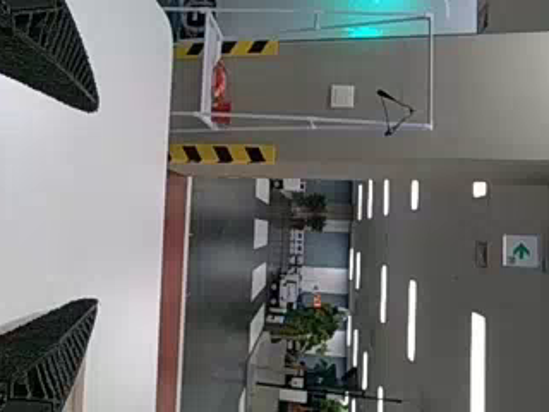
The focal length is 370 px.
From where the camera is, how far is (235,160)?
217.3cm

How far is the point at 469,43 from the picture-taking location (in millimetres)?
2057

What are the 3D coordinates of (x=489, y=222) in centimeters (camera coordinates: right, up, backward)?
(205.6, -15.6, -371.6)

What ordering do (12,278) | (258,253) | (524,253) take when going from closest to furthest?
(12,278)
(524,253)
(258,253)

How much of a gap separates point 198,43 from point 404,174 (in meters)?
1.54

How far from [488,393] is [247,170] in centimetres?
312.7

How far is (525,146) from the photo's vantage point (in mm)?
1979

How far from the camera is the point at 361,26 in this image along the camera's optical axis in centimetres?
200.4

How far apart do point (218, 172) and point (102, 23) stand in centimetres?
221.7

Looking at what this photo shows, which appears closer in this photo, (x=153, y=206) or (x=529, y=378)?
(x=153, y=206)

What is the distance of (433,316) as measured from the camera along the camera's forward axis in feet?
17.32

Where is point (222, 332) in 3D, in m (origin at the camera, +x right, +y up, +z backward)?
(-0.643, -1.533, -4.482)

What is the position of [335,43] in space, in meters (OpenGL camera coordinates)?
(0.342, 0.925, -2.139)

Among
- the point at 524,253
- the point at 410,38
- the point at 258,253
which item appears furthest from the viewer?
the point at 258,253

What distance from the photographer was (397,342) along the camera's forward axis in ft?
23.67

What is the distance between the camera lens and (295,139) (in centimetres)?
211.9

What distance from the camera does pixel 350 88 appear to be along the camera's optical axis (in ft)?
6.89

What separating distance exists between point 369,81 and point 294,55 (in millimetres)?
454

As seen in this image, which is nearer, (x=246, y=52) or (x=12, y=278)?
(x=12, y=278)

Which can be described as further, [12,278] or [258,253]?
[258,253]

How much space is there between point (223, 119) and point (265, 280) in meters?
6.57

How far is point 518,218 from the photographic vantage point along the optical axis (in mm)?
3195

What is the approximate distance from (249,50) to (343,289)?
11.44m
